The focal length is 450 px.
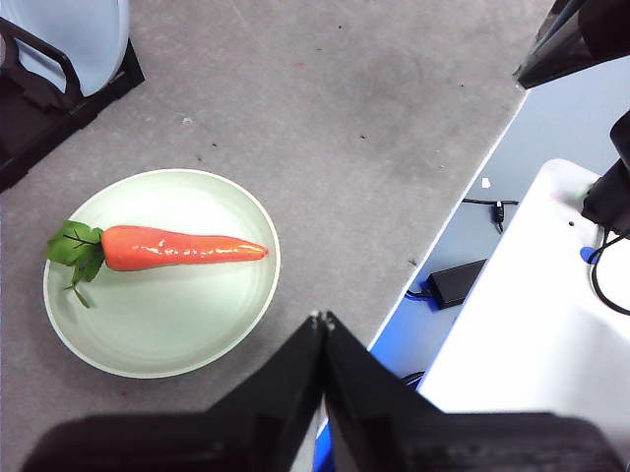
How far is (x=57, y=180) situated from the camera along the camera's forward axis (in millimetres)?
455

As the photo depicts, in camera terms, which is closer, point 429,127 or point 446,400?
point 446,400

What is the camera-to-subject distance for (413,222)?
1.501 feet

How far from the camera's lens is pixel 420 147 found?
0.505 meters

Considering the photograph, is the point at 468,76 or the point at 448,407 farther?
the point at 468,76

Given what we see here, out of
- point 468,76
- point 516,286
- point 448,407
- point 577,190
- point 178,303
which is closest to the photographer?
point 448,407

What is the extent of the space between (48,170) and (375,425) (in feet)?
1.634

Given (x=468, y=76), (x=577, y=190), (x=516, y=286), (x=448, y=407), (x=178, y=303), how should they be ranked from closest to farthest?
(x=448, y=407) → (x=178, y=303) → (x=516, y=286) → (x=577, y=190) → (x=468, y=76)

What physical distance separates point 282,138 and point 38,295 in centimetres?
28.1

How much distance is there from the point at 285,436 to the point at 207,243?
34.5 cm

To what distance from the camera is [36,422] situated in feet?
1.151

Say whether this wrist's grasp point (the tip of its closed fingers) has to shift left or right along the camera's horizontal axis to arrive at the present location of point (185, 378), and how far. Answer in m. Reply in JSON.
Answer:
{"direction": "left", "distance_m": 0.114}

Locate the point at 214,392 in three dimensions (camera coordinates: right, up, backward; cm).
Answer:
(-8.9, -12.9, -37.0)

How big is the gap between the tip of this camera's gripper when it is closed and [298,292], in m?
0.285

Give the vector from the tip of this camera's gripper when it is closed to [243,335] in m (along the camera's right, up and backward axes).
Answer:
(-0.066, -0.056, -0.240)

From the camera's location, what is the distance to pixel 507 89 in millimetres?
555

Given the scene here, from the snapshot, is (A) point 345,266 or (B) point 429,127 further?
(B) point 429,127

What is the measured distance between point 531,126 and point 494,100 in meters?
1.102

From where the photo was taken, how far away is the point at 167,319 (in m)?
0.393

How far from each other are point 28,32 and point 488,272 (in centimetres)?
51.3

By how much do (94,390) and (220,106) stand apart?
32.0 centimetres

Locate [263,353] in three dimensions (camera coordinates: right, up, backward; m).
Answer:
(-0.051, -0.101, -0.387)

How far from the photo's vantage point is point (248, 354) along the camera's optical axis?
0.386m

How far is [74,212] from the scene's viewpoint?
0.440m

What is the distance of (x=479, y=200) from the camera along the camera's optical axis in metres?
1.373

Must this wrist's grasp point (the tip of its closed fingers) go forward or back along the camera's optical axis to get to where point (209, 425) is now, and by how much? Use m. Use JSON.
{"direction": "back", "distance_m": 0.077}

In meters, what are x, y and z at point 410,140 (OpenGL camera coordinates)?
(0.101, 0.110, -0.509)
